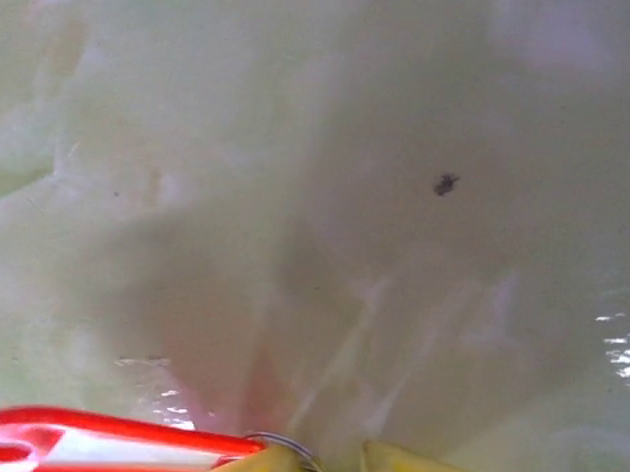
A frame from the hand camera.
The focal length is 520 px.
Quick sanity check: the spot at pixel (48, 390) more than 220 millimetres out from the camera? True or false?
False
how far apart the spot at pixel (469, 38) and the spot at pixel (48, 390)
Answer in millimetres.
Roughly 100 millimetres
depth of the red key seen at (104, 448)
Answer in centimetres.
Roughly 9.1 centimetres
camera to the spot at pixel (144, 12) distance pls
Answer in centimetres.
Roughly 8.3 centimetres
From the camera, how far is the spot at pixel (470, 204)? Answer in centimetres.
Roughly 7.9 centimetres
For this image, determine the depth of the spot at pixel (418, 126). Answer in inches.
Roughly 3.1 inches
